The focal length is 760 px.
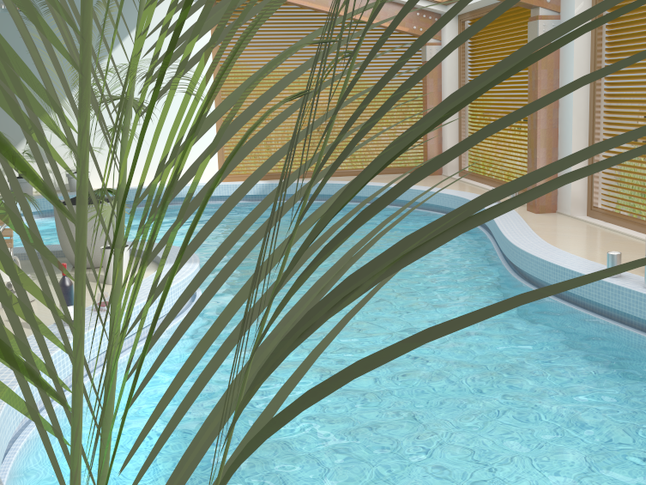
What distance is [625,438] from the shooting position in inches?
161

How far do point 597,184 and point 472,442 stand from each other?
20.2 feet

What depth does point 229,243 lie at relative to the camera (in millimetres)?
737

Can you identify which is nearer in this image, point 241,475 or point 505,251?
point 241,475

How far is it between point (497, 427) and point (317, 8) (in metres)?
11.0

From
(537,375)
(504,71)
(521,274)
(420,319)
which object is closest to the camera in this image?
(504,71)

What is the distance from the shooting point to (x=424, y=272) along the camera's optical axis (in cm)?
800

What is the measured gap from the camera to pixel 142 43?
34 cm

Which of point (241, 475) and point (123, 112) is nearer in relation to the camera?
point (123, 112)

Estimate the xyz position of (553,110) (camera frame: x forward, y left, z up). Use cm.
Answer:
(965, -298, 170)

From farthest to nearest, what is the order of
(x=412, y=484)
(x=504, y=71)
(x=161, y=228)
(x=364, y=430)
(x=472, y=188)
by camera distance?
1. (x=472, y=188)
2. (x=161, y=228)
3. (x=364, y=430)
4. (x=412, y=484)
5. (x=504, y=71)

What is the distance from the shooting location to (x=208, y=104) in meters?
0.39

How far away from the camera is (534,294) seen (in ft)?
0.74

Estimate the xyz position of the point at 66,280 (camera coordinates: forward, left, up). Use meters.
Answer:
(5.35, 1.77, -0.26)

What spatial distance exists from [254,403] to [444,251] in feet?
15.4

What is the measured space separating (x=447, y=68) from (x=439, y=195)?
3.50 metres

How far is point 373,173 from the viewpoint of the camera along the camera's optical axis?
290mm

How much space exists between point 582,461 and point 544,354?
5.30 feet

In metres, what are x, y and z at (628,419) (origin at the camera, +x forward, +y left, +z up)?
(4.32, -1.75, -1.01)

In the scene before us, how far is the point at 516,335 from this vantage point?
5871 millimetres

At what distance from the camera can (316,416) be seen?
4.55 metres

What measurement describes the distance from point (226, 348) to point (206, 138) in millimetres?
13865

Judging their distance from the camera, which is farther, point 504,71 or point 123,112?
point 123,112
